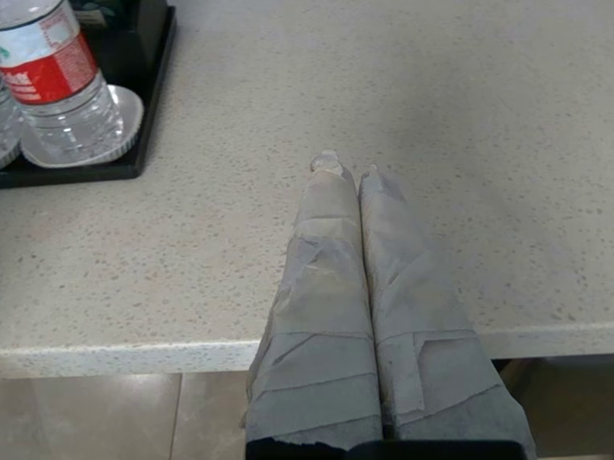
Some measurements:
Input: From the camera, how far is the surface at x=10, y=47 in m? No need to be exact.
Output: about 0.32 meters
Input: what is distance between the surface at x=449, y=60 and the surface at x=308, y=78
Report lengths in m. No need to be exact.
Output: about 0.12 meters
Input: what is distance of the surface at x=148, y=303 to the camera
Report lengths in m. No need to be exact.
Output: about 0.30 meters
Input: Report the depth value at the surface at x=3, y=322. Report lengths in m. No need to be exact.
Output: about 0.29 meters
